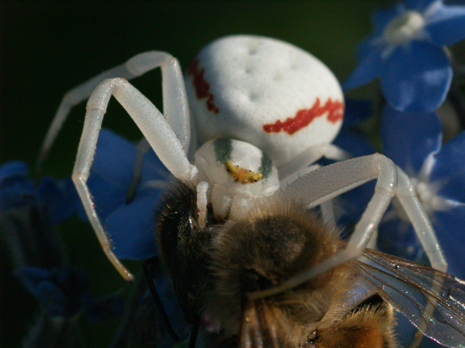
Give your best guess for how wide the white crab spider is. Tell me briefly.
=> The real width of the white crab spider is roughly 15 mm.
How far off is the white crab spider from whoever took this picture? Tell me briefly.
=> The white crab spider is at a depth of 33 mm.
